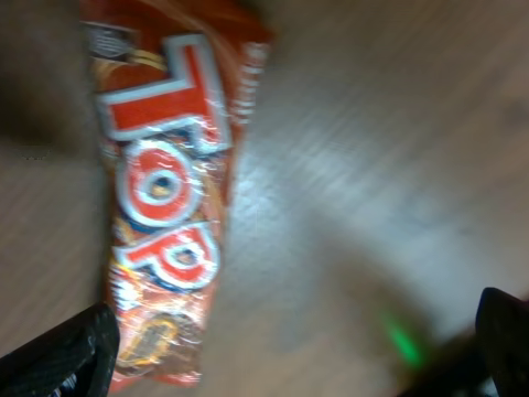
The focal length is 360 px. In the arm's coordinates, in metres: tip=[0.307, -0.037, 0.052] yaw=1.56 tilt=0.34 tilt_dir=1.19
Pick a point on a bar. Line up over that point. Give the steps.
Bar: pixel (160, 221)
Spot straight below the gripper: (238, 204)
Offset right in the image ≈ -0.029 m
Offset up in the image ≈ 0.012 m, after correcting for the viewing angle (in raw pixels, the point is below the landing spot)
Image right, in the arm's axes = (cos(yaw), sin(yaw)) = (cos(1.56), sin(1.56)) = (0.011, 1.000)
Image up, in the arm's axes = (-sin(yaw), cos(yaw)) = (-1.000, 0.011)
Move = offset right · image right + offset up · image up = -0.029 · (0.011, 1.000) + 0.012 · (-1.000, 0.011) = (-0.012, -0.029) m
New position = tip + move = (0.307, -0.037) + (-0.012, -0.029) = (0.295, -0.066) m
Length of the move = √((-0.012)² + (-0.029)²) = 0.031 m
Lined up already (within 0.02 m)? 0.031 ≥ 0.02, so no
